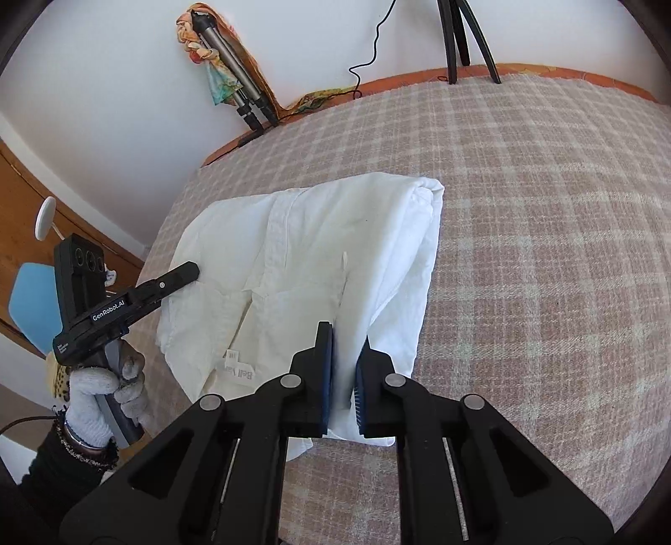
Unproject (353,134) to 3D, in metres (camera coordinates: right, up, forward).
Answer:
(0.021, 0.174, 0.309)

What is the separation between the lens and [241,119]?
0.511m

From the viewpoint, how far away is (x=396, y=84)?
34.9cm

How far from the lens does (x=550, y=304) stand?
0.124 meters

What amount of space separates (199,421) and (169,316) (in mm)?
187

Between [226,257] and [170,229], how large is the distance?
39.1cm

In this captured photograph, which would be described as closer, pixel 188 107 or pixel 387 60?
pixel 387 60

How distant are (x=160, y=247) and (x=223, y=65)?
1.273 ft

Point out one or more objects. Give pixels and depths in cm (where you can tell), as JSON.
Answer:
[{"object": "blue chair", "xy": [34, 306]}, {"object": "folded tripod", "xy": [235, 71], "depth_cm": 35.0}]

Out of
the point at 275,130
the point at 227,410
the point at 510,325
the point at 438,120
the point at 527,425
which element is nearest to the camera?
the point at 227,410

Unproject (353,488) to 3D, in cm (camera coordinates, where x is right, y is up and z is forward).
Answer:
(1.0, -14.4, 12.2)

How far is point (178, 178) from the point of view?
74.0cm

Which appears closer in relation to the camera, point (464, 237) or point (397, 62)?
point (464, 237)

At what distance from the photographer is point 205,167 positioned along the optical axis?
1.813 feet

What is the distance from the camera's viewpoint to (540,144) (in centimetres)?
17.8

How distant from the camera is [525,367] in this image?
0.116 metres

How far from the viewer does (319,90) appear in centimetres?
42.6

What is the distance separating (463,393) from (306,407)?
106 mm
